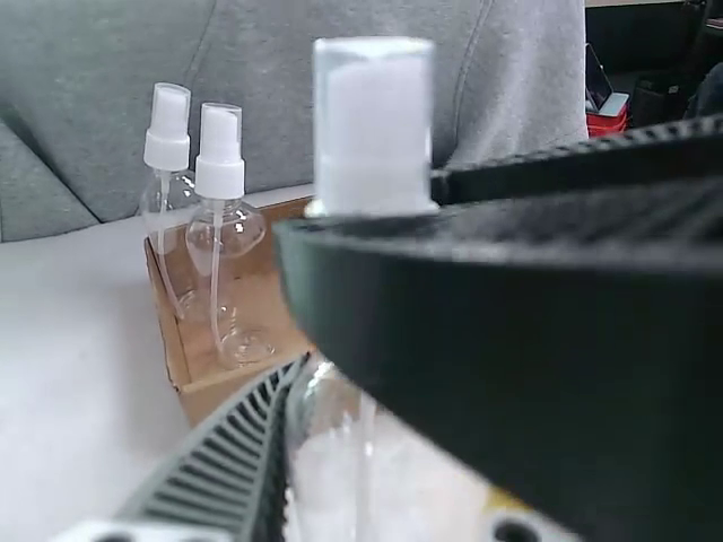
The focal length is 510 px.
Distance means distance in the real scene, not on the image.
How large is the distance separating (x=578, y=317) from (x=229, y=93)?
1.479 feet

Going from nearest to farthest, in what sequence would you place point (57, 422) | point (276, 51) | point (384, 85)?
point (384, 85) → point (57, 422) → point (276, 51)

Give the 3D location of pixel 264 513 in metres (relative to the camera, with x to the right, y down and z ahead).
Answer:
(-0.015, 0.038, 0.080)

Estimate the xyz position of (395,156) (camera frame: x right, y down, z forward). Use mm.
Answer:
(5, -18, 80)

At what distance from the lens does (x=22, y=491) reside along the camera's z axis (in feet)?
0.908

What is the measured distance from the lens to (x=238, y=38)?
422mm

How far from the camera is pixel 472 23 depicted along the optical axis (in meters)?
0.455

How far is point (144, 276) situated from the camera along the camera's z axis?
0.440 metres

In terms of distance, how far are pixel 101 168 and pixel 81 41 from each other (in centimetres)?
10.6

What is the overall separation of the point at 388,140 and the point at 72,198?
1.543 feet

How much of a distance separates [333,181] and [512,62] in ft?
1.521

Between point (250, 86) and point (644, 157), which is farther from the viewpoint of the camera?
point (250, 86)

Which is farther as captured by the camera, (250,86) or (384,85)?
(250,86)

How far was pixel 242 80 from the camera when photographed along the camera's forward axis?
1.442 feet

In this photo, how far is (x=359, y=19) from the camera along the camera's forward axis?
1.423 feet

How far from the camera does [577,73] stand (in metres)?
0.498

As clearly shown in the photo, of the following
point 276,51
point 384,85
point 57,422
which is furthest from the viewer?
point 276,51

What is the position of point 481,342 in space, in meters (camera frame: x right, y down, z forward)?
(0.011, 0.007, 0.049)

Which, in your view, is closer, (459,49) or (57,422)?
(57,422)

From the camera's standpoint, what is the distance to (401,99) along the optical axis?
0.256 feet

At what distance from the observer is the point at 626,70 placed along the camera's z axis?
1.725 metres

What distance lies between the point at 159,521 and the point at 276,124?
16.93 inches

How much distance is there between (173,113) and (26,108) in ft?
0.606
